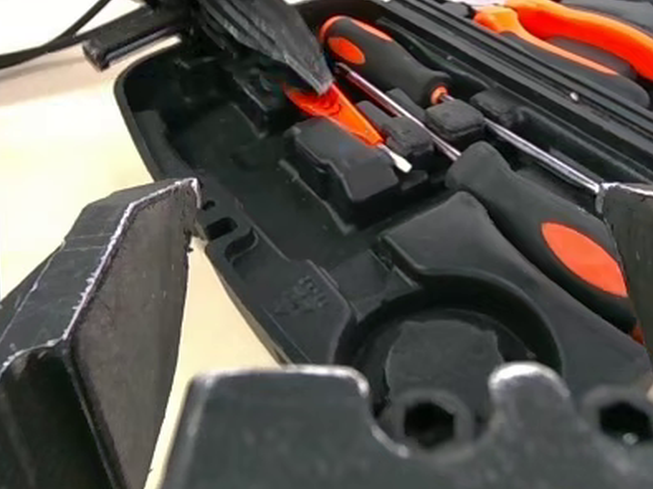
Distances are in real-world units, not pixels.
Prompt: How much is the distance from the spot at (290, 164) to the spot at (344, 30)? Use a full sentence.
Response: The real-world distance between the spot at (290, 164) and the spot at (344, 30) is approximately 0.085 m.

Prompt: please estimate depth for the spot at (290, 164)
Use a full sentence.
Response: The distance from the camera to the spot at (290, 164) is 0.258 m.

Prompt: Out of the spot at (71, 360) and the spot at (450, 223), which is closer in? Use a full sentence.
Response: Looking at the spot at (71, 360) and the spot at (450, 223), what sits nearer the lens is the spot at (71, 360).

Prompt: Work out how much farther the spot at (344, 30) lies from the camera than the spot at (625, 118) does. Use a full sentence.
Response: Relative to the camera, the spot at (344, 30) is deeper than the spot at (625, 118) by 0.075 m.

